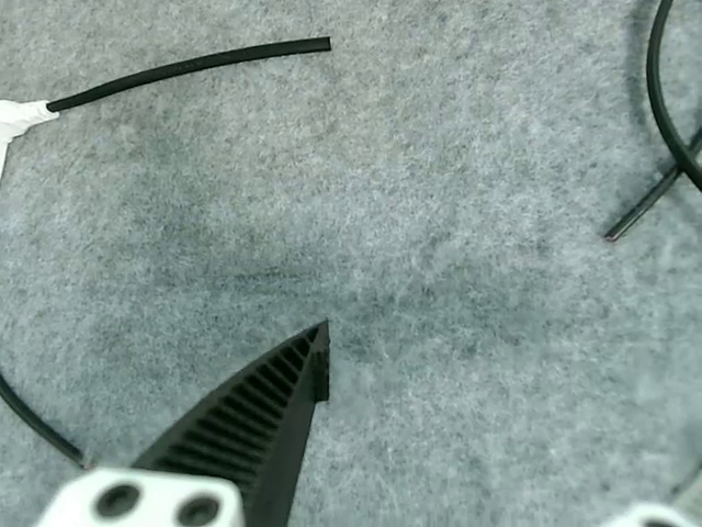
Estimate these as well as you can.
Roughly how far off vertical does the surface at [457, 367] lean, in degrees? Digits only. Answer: 90
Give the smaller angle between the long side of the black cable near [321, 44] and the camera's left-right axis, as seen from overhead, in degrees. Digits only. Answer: 7
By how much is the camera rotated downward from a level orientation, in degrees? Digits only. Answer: 70
